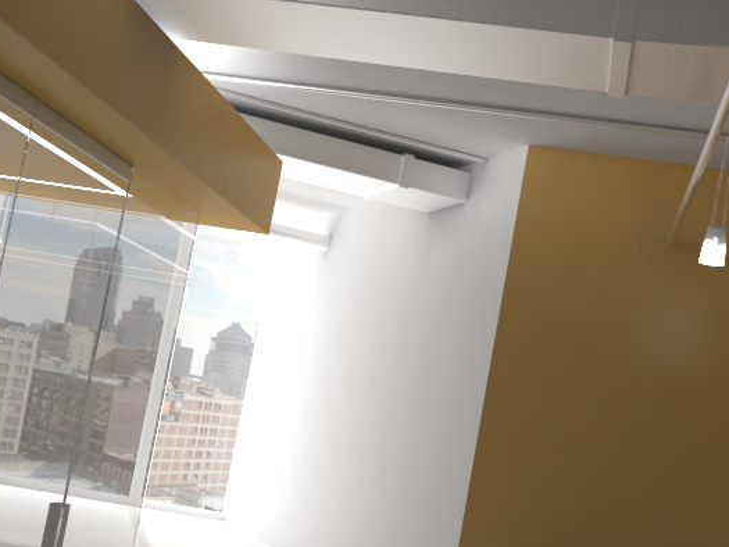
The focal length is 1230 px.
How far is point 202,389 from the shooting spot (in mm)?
18335

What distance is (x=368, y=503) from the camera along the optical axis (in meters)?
13.1

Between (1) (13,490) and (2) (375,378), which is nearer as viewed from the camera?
(1) (13,490)

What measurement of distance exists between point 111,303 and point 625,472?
4677 mm

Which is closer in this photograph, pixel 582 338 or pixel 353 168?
pixel 582 338

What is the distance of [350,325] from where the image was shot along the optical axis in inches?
585

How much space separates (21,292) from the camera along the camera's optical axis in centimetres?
770

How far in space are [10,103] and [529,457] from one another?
18.9 feet

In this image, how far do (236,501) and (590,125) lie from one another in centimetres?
953

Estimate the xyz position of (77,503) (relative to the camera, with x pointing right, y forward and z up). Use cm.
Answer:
(-216, 908, -173)

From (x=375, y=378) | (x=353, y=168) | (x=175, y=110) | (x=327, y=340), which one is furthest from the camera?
(x=327, y=340)

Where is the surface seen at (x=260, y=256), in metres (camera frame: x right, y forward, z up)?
(-1.60, 18.77, 0.26)

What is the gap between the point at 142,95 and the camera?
7.86 meters

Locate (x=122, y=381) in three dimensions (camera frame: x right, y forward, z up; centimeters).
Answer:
(-191, 963, -85)

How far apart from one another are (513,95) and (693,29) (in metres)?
3.16

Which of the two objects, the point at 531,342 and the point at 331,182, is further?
the point at 331,182

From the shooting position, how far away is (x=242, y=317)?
18.6 meters

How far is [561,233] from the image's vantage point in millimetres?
11163

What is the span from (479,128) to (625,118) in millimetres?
1484

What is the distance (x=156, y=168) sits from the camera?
9.09m

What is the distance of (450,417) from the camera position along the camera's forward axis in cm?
1161

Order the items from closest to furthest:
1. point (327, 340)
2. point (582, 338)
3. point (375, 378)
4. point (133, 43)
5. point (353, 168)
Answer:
point (133, 43) < point (582, 338) < point (353, 168) < point (375, 378) < point (327, 340)

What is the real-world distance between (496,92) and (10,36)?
15.4 feet
